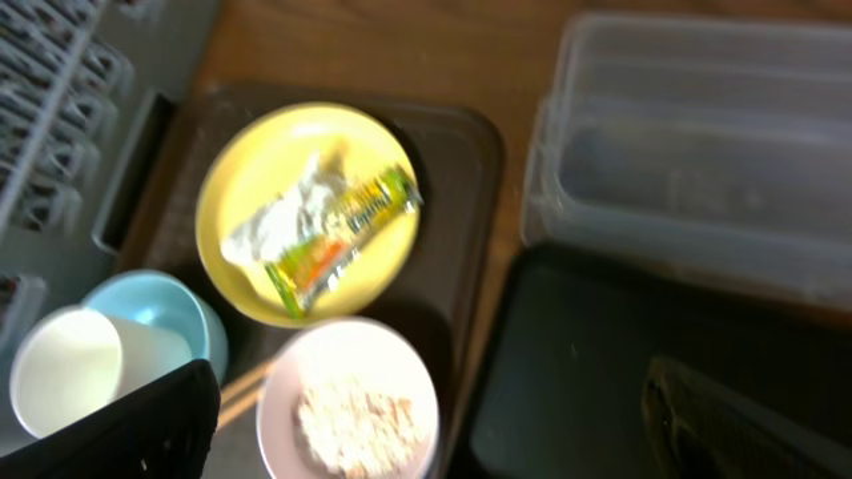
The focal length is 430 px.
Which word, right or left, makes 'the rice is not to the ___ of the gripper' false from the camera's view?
left

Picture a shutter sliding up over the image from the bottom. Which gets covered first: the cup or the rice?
the rice

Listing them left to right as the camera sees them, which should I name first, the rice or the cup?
the cup

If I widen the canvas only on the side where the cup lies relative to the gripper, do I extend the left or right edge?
left

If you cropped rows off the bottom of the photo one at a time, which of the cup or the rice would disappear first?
the rice

